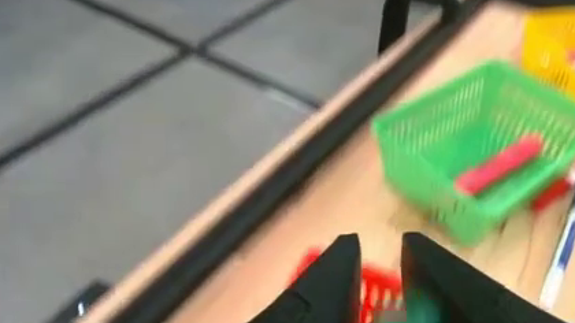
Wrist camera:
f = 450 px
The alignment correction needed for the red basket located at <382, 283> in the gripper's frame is 1 cm right and 8 cm down.
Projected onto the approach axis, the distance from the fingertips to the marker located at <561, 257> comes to 17 cm.
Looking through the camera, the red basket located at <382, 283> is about 24 cm away.
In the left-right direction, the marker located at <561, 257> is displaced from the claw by 14 cm right.
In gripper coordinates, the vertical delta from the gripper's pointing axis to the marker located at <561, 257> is 10 cm down.
